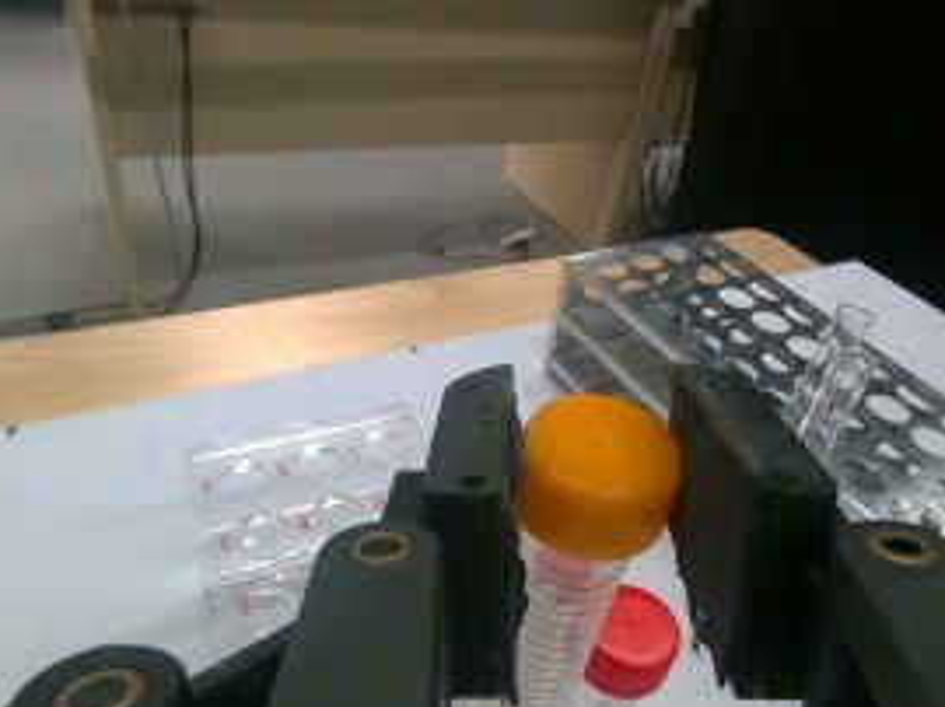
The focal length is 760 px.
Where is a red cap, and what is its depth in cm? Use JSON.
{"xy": [635, 652], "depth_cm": 14.7}
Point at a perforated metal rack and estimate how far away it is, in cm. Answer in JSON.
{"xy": [666, 299], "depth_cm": 37.0}
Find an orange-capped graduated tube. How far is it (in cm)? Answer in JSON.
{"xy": [593, 498], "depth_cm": 9.3}
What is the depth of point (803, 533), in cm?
7.4
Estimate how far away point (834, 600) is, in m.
0.07
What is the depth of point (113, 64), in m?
1.27
